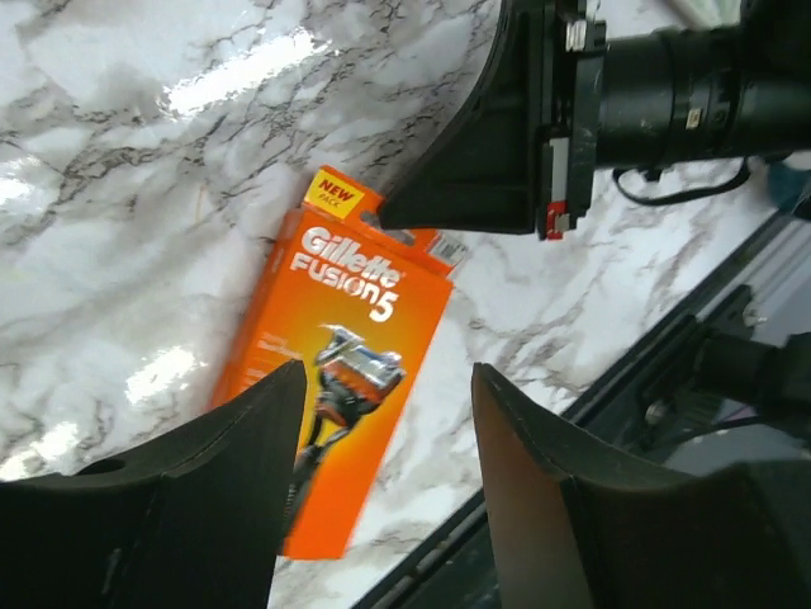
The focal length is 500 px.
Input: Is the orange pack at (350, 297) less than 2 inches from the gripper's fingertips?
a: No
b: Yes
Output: a
